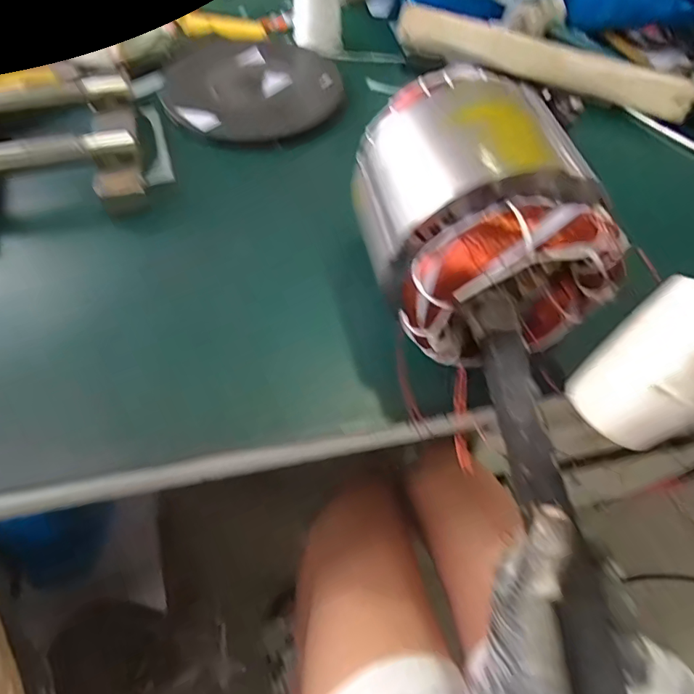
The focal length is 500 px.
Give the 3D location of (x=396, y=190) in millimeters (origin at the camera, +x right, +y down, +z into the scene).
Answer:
(34, -106, 337)

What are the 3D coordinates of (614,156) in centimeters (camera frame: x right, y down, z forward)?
(29.1, -20.7, 54.1)

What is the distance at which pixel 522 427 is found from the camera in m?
0.309

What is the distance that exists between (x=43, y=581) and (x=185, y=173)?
79.2 centimetres

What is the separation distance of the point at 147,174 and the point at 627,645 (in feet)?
1.700

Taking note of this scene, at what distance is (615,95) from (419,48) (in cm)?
23.1

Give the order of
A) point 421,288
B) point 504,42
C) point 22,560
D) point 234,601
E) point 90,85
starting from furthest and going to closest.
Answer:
point 234,601, point 22,560, point 504,42, point 90,85, point 421,288

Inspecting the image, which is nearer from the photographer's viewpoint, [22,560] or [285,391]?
[285,391]

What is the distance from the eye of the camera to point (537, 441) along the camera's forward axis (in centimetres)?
30.6

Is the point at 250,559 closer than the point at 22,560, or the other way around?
the point at 22,560

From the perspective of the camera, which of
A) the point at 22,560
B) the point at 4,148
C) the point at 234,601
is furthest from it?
the point at 234,601

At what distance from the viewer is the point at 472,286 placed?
269 mm

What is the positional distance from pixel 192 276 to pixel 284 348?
108mm

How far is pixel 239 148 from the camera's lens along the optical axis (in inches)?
19.67

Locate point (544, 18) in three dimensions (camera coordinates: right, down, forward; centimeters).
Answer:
(23.8, -39.5, 59.8)

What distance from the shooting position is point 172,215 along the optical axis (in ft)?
1.521

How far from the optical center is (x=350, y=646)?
0.464m

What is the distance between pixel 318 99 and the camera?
1.771ft

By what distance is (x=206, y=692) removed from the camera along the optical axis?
2.766 feet

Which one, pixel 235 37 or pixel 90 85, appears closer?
pixel 90 85

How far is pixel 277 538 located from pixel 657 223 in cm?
83.2

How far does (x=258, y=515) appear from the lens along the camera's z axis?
3.268 feet

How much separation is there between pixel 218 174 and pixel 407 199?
235 mm
